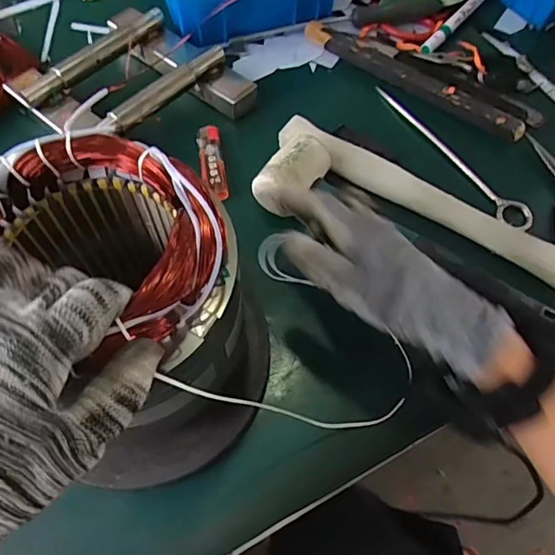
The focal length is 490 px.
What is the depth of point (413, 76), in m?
0.513
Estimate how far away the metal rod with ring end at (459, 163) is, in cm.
48.2
